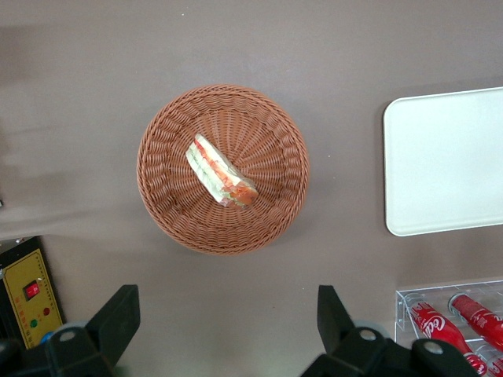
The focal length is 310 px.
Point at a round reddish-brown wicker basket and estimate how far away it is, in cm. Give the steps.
Location: (170, 211)
Edges: (137, 170), (309, 170)
Size in pixels = 309 - 137 = 172 px
True size: about 29.2 cm
Depth = focal length * true size / size in pixels = 310 * 29.2 / 172 = 52.6 cm
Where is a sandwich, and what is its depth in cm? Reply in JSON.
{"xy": [220, 173], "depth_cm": 46.8}
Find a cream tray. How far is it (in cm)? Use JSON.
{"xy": [445, 161], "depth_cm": 58.3}
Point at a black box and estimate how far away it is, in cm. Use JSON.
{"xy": [31, 295], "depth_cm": 53.5}
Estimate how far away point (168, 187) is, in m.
0.563
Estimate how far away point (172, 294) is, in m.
0.623
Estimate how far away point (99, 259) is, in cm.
60.2
